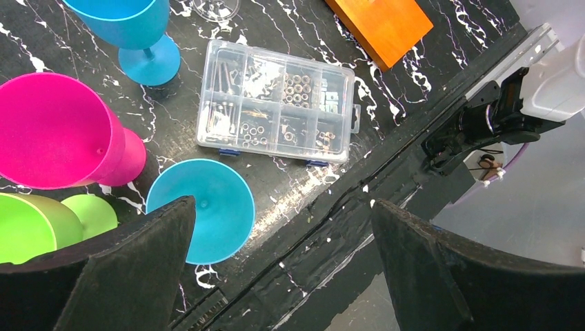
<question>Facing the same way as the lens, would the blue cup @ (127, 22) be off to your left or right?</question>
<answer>left</answer>
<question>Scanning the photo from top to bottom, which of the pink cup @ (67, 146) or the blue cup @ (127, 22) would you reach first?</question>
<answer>the blue cup</answer>
